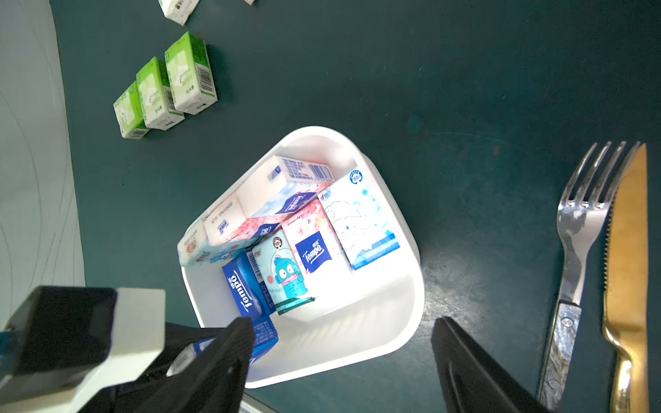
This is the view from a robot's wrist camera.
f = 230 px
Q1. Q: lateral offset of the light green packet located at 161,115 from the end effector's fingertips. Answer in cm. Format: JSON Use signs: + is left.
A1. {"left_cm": 24.1}

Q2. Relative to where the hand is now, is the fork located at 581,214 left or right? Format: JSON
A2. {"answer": "right"}

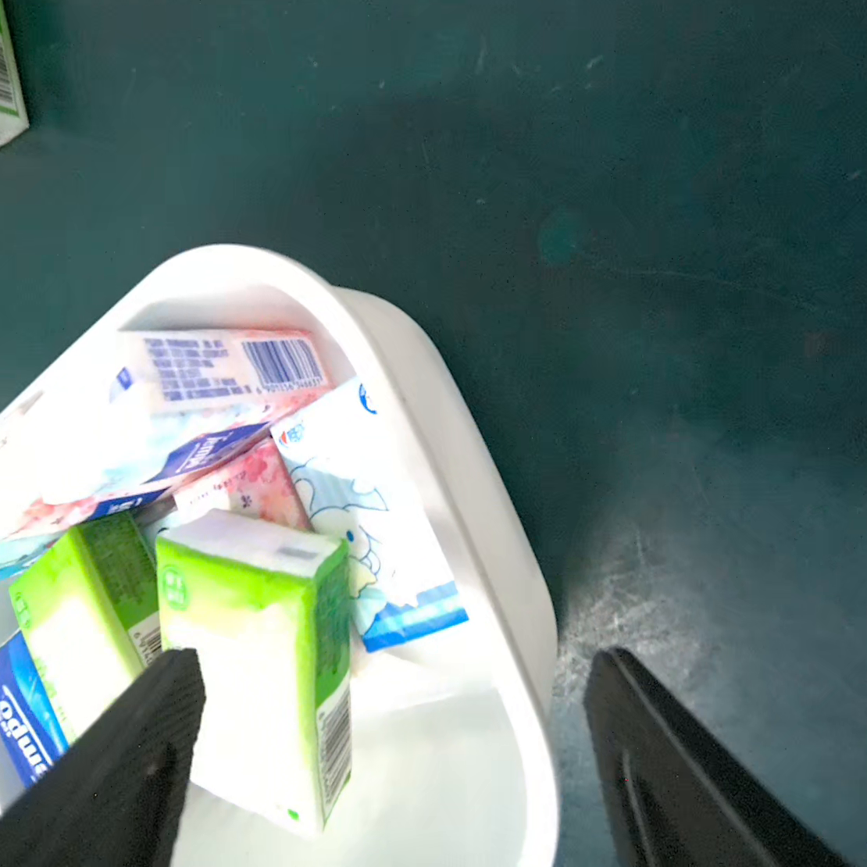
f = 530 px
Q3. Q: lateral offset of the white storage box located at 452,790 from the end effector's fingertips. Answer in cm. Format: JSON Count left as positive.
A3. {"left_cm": -1.9}

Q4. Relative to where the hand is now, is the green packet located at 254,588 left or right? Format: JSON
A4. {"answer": "left"}

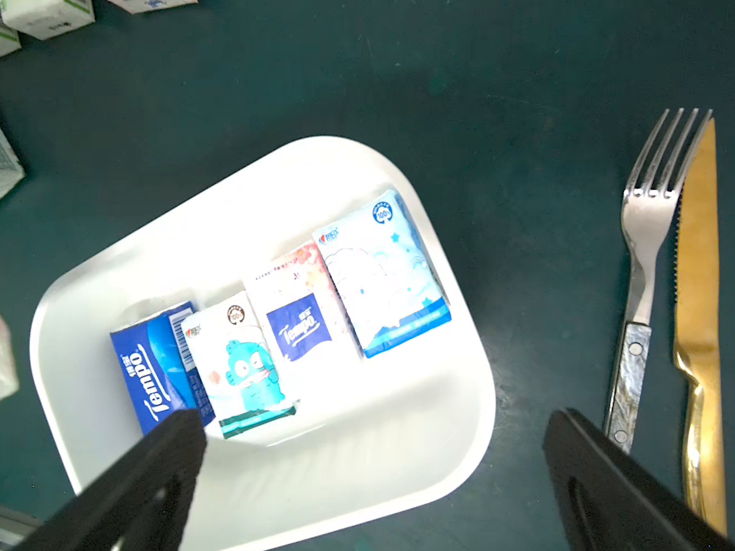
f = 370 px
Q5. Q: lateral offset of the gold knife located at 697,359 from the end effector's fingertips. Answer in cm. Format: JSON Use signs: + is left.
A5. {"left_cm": -17.4}

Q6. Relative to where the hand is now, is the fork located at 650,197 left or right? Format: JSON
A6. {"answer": "right"}

